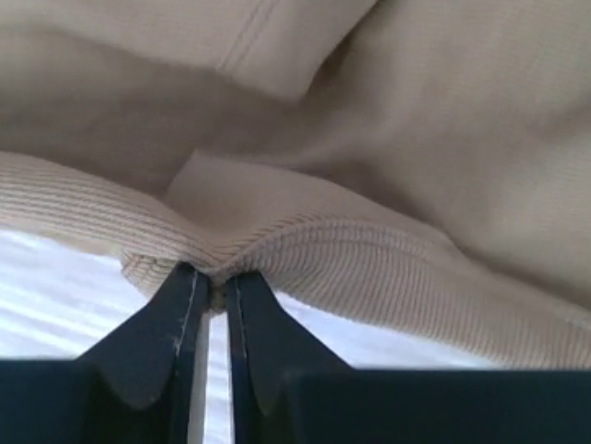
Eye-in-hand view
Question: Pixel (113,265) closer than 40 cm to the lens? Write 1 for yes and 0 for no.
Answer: 1

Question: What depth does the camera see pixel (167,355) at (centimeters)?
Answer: Depth: 8.5 cm.

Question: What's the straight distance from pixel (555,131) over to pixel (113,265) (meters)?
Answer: The distance is about 0.148 m.

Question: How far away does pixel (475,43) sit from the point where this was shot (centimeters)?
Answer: It's 16.5 cm away.

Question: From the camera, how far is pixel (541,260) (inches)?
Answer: About 7.4 in from the camera.

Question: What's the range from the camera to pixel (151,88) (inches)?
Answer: About 7.4 in.

